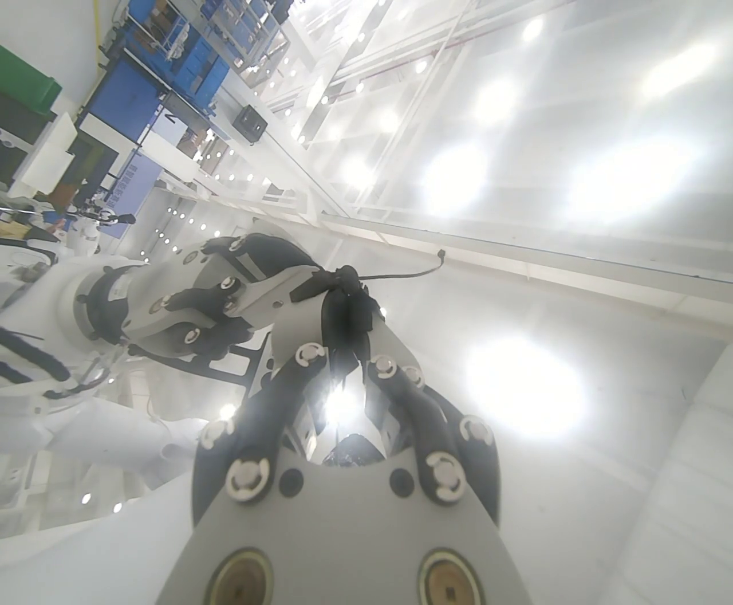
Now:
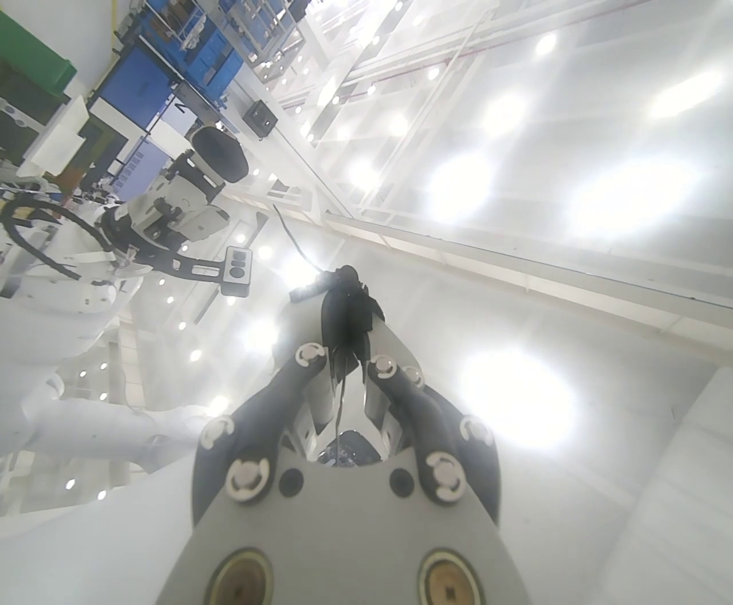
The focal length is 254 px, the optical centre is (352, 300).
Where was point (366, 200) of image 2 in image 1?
[362, 198]
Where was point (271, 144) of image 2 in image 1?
[263, 149]
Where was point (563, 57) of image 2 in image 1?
[551, 40]
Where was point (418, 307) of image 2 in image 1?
[419, 303]
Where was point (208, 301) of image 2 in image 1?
hidden
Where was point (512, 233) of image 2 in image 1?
[510, 222]
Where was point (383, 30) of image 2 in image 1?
[368, 26]
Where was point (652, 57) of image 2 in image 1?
[642, 34]
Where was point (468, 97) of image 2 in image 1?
[457, 87]
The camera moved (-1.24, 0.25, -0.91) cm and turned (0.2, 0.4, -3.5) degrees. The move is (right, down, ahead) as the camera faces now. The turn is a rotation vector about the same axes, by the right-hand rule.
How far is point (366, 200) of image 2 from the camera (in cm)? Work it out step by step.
In image 1: (362, 198)
Lens distortion: small
Corrected for the turn = (362, 198) rotated by (-0.2, -0.4, 3.5) degrees = (366, 200)
Parallax in x = 366 − 366 = 0 px, too small to triangulate
Depth ≈ 408.1 cm
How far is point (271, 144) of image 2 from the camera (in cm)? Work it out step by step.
In image 1: (263, 149)
Lens distortion: small
Corrected for the turn = (263, 149) rotated by (-0.2, -0.4, 3.5) degrees = (271, 145)
Parallax in y = 145 − 144 = 1 px, too small to triangulate
Depth ≈ 307.1 cm
